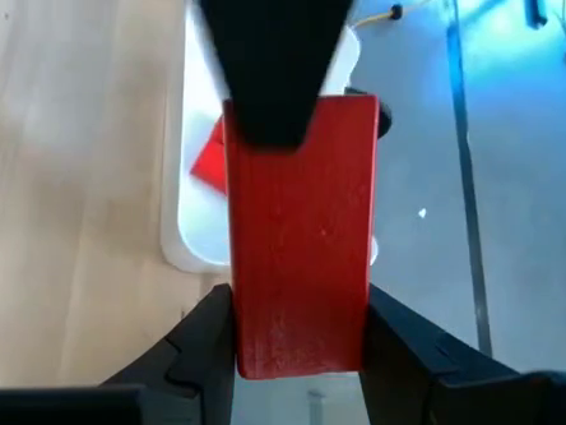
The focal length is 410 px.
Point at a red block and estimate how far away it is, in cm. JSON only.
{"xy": [302, 236], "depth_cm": 8.4}
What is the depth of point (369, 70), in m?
1.809
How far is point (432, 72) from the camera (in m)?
1.998
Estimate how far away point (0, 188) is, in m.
0.269
